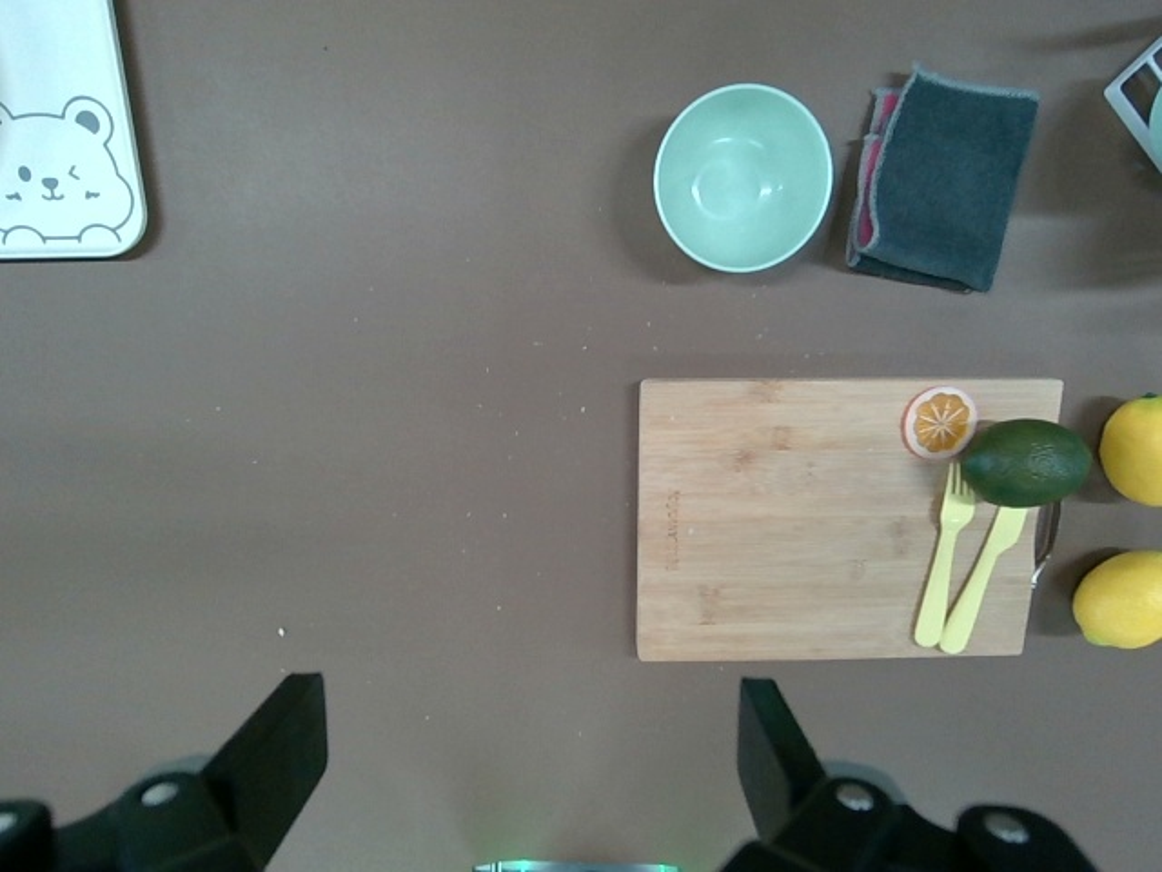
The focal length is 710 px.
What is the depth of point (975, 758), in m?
0.631
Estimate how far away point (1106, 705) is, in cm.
61.9
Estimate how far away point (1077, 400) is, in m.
0.558
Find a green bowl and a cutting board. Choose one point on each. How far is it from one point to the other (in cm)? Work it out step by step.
Green bowl: pixel (745, 155), depth ≈ 49.9 cm
Cutting board: pixel (788, 509), depth ≈ 56.4 cm
Difference in the image plane ≈ 26.4 cm
Depth difference = 56.4 − 49.9 = 6.5 cm
Distance = √(difference in the image plane² + depth difference²) = √(26.4² + 6.5²) = 27.2 cm
